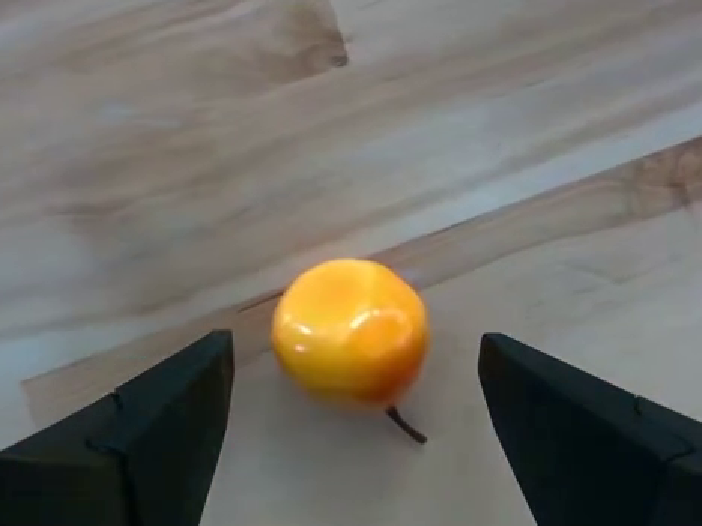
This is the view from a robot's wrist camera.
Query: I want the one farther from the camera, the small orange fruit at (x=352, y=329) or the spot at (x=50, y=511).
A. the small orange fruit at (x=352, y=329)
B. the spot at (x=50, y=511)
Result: A.
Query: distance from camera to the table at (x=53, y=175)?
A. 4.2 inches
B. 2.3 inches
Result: A.
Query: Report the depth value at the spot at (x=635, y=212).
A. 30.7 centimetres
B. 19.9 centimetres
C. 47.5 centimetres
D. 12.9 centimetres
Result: D.
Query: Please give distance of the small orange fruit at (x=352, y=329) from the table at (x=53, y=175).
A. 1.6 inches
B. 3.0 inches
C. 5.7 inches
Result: B.
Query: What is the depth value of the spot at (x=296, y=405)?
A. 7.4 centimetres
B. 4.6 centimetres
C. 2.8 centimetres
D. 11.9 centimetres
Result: D.
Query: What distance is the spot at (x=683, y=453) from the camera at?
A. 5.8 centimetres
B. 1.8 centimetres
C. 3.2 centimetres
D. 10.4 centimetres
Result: A.
